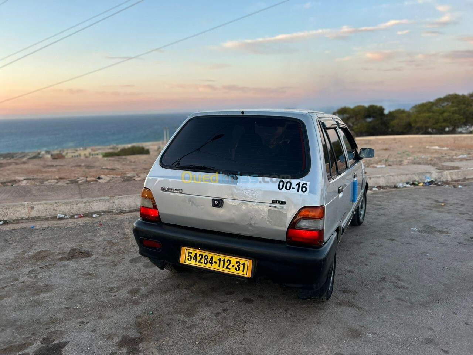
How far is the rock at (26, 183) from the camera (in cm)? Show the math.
Opposite edges: (18, 183), (34, 182)
Physical size ≈ 38.5 cm
Size in pixels = √((34 - 18)² + (183 - 182)²) = 16 px
Focal length ≈ 340 px
Distance from the camera = focal length · physical size / size in pixels = 340 · 38.5 / 16 = 818.1 cm
